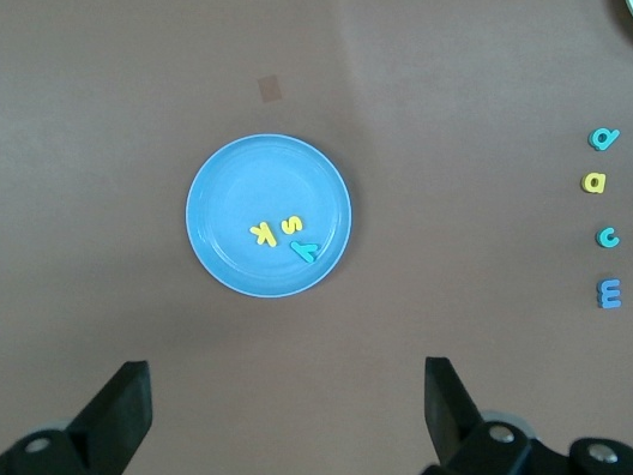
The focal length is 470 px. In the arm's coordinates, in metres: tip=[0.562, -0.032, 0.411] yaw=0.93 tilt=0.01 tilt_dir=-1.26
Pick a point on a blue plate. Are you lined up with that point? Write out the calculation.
Blue plate: pixel (271, 180)
Where the gripper would land: (313, 211)
Offset right in the picture ≈ -0.050 m
Offset up in the picture ≈ 0.039 m
Picture right, in the arm's axes = (cos(yaw), sin(yaw)) = (cos(0.93), sin(0.93)) = (0.598, 0.802)
Picture up, in the arm's axes = (-sin(yaw), cos(yaw)) = (-0.802, 0.598)
Move = offset right × picture right + offset up × picture up = -0.050 × (0.598, 0.802) + 0.039 × (-0.802, 0.598) = (-0.061, -0.017) m
New position = tip + move = (0.562, -0.032) + (-0.061, -0.017) = (0.501, -0.049) m
Length of the move = √((-0.061)² + (-0.017)²) = 0.063 m
Lined up (within 0.02 m)? 0.063 ≥ 0.02, so no
